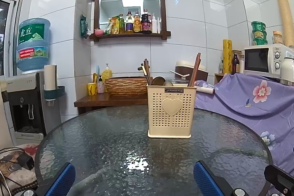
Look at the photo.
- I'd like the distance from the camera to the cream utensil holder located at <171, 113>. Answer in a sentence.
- The distance from the camera to the cream utensil holder located at <171, 113> is 0.412 m.
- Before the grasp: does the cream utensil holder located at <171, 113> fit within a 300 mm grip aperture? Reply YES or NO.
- YES
